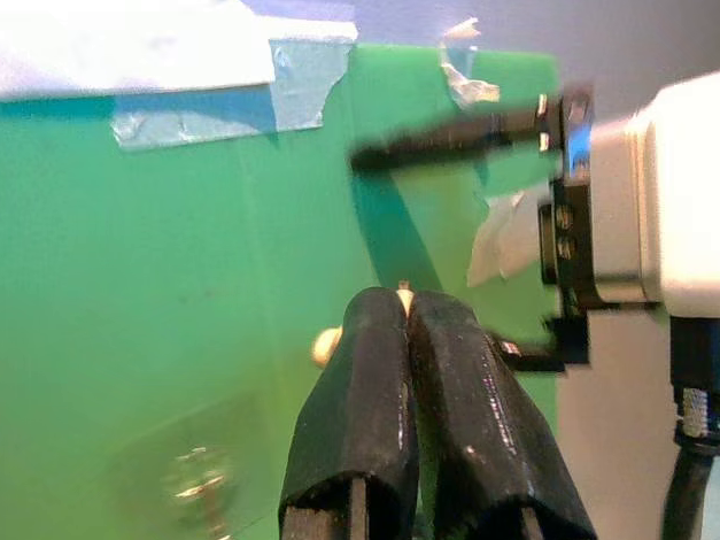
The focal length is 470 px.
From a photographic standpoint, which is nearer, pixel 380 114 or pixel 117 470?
pixel 117 470

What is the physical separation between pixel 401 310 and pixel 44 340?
0.404ft

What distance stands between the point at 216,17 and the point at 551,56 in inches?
8.47

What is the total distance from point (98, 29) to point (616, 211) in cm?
15.6

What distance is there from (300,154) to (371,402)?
147 millimetres

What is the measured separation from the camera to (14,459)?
5.80 inches

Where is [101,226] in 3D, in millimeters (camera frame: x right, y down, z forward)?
(-84, -14, 151)

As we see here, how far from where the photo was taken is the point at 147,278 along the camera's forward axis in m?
0.162

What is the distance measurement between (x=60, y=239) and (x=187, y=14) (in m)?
0.085

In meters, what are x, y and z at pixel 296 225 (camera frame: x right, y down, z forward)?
(-0.026, -0.018, 0.194)

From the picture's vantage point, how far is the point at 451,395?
0.205 feet

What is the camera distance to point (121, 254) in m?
0.156

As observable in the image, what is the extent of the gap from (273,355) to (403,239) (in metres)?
0.084

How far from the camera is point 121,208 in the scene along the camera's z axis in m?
0.154

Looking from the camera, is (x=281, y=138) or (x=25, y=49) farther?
(x=281, y=138)

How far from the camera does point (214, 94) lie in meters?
0.166

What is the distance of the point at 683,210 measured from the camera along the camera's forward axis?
98 mm

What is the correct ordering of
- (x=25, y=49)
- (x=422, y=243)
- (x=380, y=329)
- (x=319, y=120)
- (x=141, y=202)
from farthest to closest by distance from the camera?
(x=422, y=243)
(x=319, y=120)
(x=141, y=202)
(x=25, y=49)
(x=380, y=329)

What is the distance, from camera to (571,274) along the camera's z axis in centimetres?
15.1

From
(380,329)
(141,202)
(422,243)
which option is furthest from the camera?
(422,243)

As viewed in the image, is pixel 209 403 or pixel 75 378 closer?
pixel 75 378

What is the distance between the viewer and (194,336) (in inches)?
6.89

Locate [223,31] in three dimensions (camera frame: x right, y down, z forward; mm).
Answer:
(-48, -84, 164)
